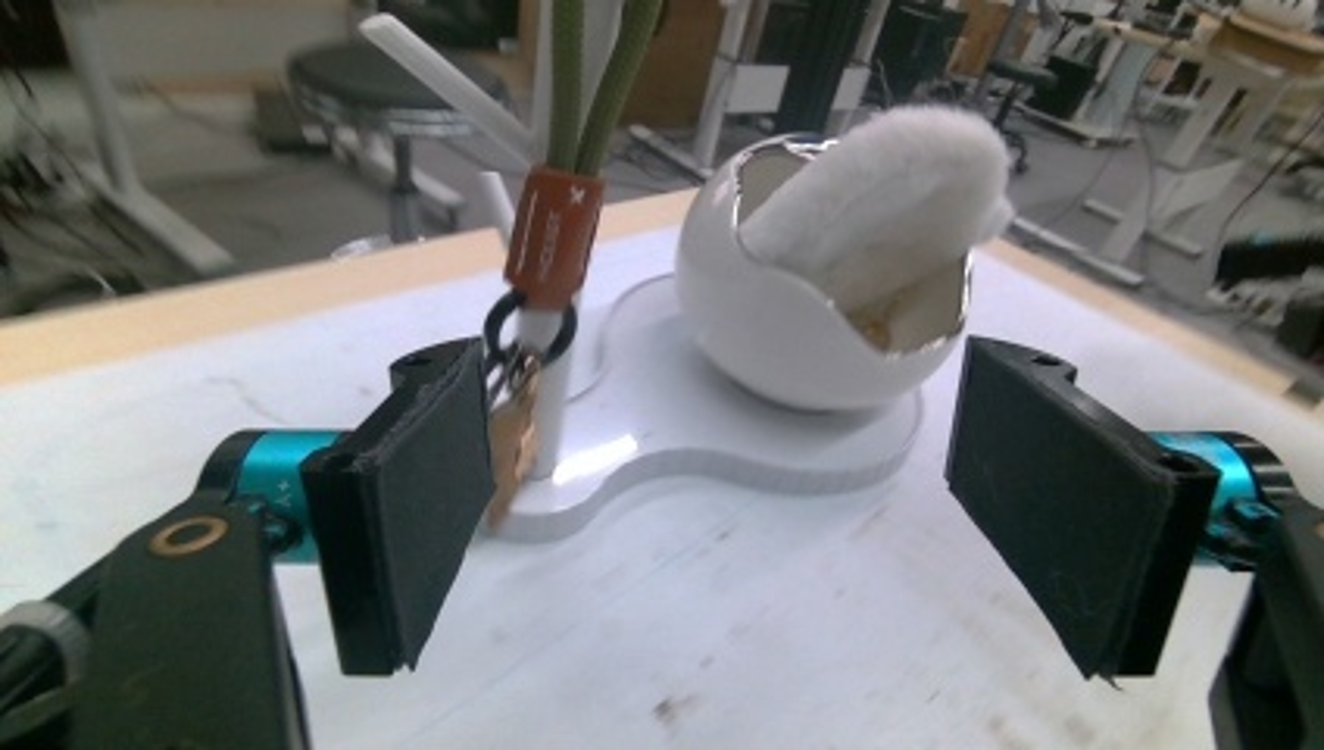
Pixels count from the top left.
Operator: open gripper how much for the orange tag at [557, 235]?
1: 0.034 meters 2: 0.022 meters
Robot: 2: 0.022 meters
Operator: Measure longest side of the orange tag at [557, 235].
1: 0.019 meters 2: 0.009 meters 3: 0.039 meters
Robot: 3: 0.039 meters
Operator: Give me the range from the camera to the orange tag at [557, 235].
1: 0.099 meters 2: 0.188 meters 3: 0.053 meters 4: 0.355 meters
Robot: 2: 0.188 meters
